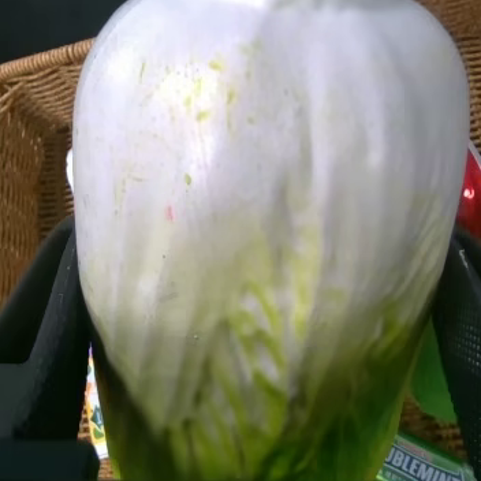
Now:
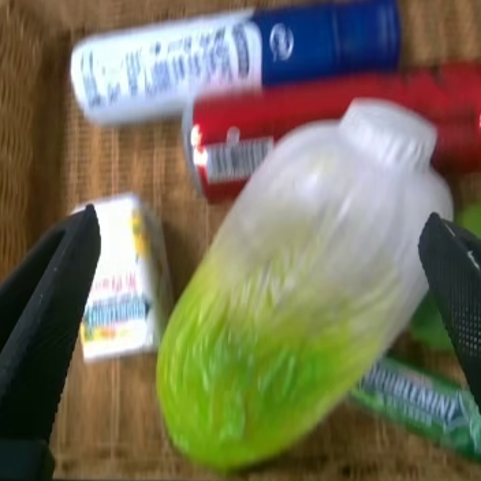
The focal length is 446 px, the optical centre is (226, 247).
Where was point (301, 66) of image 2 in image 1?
hidden
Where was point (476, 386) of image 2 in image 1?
on the gripper
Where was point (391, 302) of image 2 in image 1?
hidden
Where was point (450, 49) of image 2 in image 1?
hidden
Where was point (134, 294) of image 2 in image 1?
hidden
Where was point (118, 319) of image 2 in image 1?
hidden
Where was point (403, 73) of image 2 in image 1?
hidden
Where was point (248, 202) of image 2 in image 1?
hidden
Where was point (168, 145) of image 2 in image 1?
hidden
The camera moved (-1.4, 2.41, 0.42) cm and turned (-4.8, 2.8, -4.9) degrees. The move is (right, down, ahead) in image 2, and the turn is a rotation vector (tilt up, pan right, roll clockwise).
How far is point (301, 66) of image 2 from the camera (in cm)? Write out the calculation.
Match in image 1: hidden, so can't triangulate
Depth ≈ 23.4 cm
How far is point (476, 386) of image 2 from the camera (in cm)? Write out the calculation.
Match in image 1: it moves with the camera, so can't triangulate
Depth ≈ 9.7 cm
